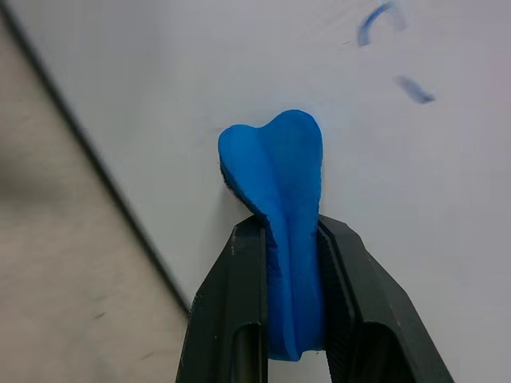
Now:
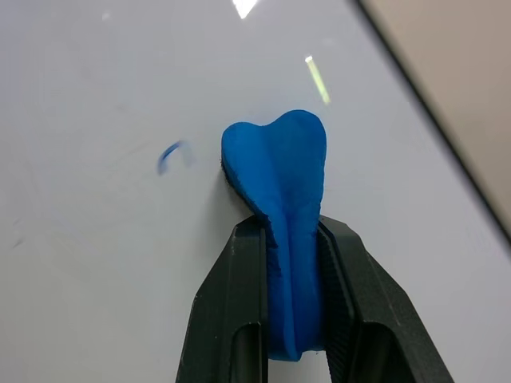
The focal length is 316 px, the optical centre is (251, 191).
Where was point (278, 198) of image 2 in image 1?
moved
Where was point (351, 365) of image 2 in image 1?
on the gripper
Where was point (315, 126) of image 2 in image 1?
on the gripper
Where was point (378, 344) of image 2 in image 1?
on the gripper
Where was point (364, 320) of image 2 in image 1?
on the gripper
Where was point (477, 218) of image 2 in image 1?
out of view
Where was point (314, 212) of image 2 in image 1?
on the gripper
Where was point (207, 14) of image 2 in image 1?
out of view
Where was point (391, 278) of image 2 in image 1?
on the gripper
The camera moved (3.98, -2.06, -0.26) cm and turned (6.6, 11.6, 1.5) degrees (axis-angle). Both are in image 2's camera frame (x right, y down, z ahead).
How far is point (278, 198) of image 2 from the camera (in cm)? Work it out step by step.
Match in image 1: it moved, so can't triangulate
Estimated depth ≈ 9.0 cm
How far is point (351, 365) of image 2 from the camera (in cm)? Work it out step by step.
Match in image 1: it moves with the camera, so can't triangulate
Estimated depth ≈ 6.4 cm
